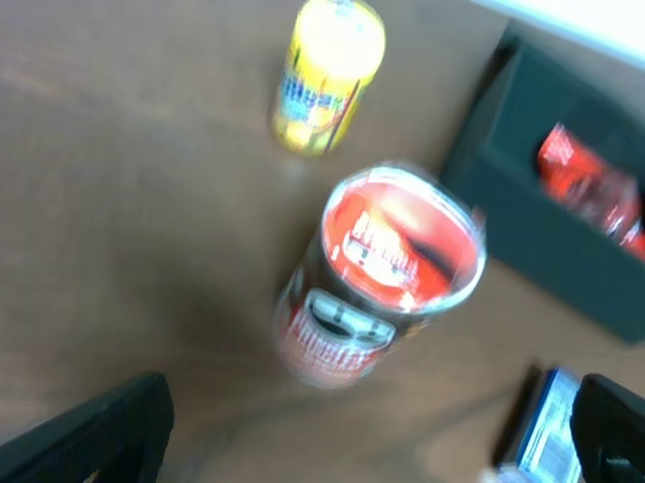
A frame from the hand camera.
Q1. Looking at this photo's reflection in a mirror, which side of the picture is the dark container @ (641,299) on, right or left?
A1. left

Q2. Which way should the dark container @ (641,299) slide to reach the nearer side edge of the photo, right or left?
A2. right

